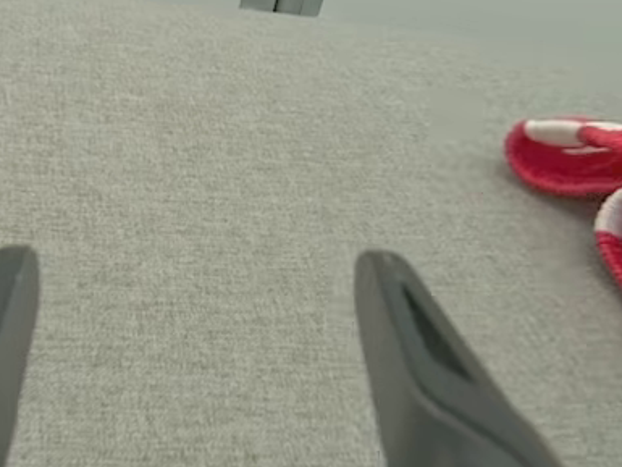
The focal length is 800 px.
Operator: Compared with point (571, 34), is point (314, 291) farther from the camera? Write 1 for yes and 0 for no.
Robot: 0
Operator: Point (372, 131) closer than 0.74 m to the lens? Write 1 for yes and 0 for no.
Robot: 1
Operator: So how far away from us is point (204, 399) in this picture?
Robot: 0.187 m.
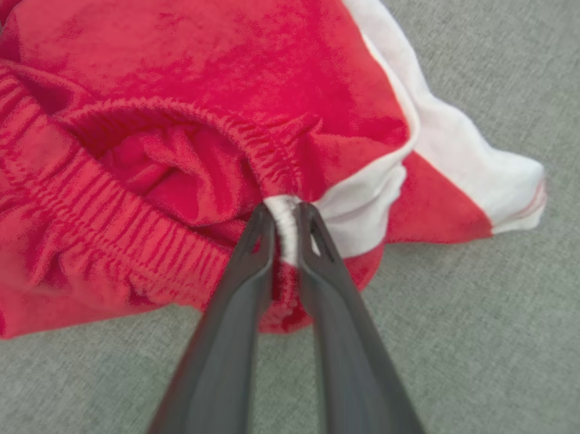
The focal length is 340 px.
Operator: Compared with point (296, 185), is point (575, 227) farther from the camera? Write 1 for yes and 0 for no.
Robot: 1
Operator: Point (166, 239) closer than 0.2 m to the lens? Write 1 for yes and 0 for no.
Robot: 1
Operator: So how far away from us is point (167, 346) in this picture?
Robot: 0.115 m.
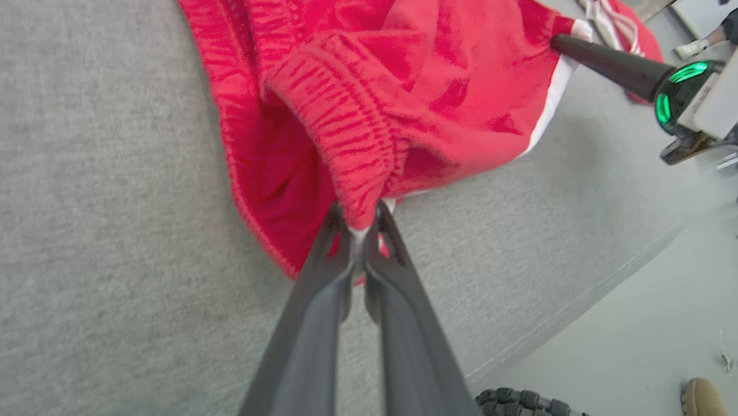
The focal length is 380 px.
Operator: Compared with the garment at (409, 41), is point (554, 84) farther from the camera? Write 1 for yes and 0 for no.
Robot: 1
Operator: Point (147, 388) closer than 0.06 m to the lens? Write 1 for yes and 0 for no.
Robot: 0
Operator: So how far away from us is point (501, 169) in this picture?
Robot: 0.239 m.
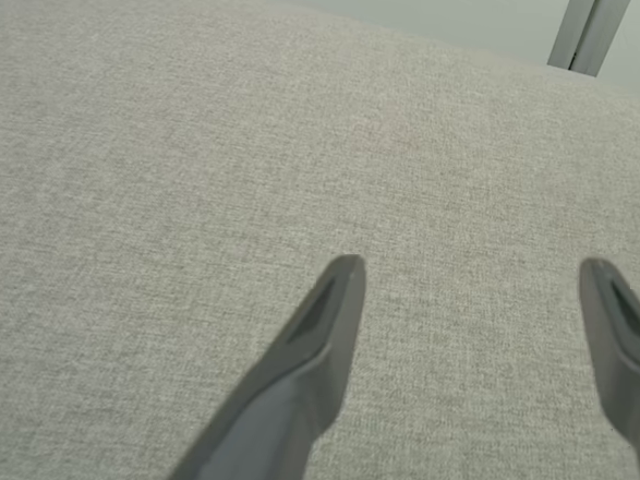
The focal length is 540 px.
Operator: Compared with point (323, 251), is point (169, 385) farther from the camera? Write 1 for yes and 0 for no.
Robot: 0
Operator: Point (558, 234) closer than 0.6 m to the lens? Write 1 for yes and 0 for no.
Robot: 1
Operator: So how far away from us is point (74, 418) in this picture?
Robot: 0.172 m.
